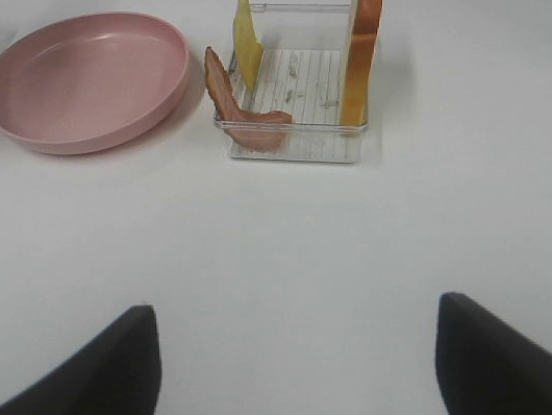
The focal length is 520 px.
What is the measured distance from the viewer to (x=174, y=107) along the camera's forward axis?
531 mm

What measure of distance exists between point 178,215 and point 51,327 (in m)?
0.127

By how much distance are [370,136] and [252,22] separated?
17.8 cm

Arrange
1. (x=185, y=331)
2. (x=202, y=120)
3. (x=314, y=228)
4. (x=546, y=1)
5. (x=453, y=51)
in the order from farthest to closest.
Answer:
(x=546, y=1), (x=453, y=51), (x=202, y=120), (x=314, y=228), (x=185, y=331)

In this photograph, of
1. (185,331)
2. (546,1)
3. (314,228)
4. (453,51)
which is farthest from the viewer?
(546,1)

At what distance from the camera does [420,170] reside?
45.8 centimetres

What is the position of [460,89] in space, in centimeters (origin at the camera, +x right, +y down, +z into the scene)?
(18.7, -12.0, 52.2)

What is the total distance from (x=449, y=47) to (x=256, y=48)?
0.211 meters

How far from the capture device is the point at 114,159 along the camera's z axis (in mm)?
491

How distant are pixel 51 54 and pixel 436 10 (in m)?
0.442

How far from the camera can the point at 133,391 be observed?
102 mm

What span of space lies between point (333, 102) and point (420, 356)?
0.883 ft

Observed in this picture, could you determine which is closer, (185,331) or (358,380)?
(358,380)

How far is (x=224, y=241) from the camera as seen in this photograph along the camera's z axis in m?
0.425

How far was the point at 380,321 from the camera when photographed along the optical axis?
14.62 inches

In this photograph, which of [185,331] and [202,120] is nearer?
[185,331]

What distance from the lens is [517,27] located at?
58.0 centimetres

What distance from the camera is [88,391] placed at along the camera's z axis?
0.084 m

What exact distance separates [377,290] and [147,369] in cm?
29.7

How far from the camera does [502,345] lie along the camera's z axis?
0.299ft

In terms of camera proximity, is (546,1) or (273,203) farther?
(546,1)

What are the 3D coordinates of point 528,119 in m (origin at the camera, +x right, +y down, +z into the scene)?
(0.239, -0.083, 0.489)

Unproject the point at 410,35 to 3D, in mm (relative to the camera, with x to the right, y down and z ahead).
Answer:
(152, -193, 584)
